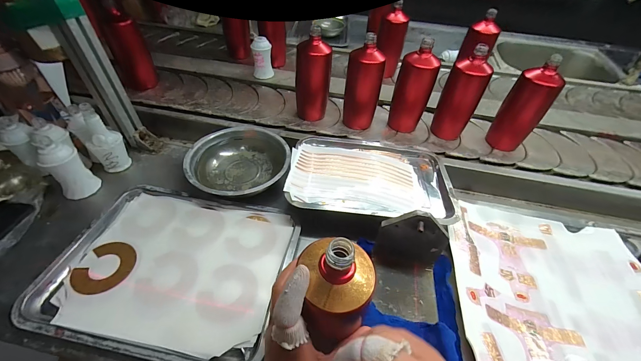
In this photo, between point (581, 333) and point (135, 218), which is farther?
point (135, 218)

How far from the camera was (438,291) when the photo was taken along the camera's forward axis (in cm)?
41.7

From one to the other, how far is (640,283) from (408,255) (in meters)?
0.37

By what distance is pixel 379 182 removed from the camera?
0.53 metres

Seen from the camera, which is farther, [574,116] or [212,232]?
[574,116]

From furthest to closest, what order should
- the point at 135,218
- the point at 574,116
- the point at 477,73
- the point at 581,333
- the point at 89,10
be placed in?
the point at 574,116
the point at 89,10
the point at 477,73
the point at 135,218
the point at 581,333

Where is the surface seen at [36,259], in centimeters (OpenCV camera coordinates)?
(-45.1, 12.6, 43.7)

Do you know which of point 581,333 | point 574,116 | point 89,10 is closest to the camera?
point 581,333

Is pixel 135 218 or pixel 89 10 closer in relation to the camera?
pixel 135 218

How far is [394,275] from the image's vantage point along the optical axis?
0.43 m

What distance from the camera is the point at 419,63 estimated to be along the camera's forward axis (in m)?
0.59

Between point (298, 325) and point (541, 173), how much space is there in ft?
2.10

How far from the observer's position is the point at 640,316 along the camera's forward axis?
16.24 inches

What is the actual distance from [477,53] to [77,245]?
80.8cm

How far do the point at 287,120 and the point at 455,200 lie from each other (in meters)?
0.42

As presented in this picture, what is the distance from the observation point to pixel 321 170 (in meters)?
0.52

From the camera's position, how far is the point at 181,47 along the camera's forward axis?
981 millimetres

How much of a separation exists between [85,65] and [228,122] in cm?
27.1

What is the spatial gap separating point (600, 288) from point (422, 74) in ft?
1.61

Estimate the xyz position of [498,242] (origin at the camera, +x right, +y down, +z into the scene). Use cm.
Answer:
(31.9, 11.0, 49.2)

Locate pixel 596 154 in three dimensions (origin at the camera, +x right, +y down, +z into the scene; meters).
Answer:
(0.678, -0.063, 0.674)

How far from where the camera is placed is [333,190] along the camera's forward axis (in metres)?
0.49

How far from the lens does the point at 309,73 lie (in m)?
0.63
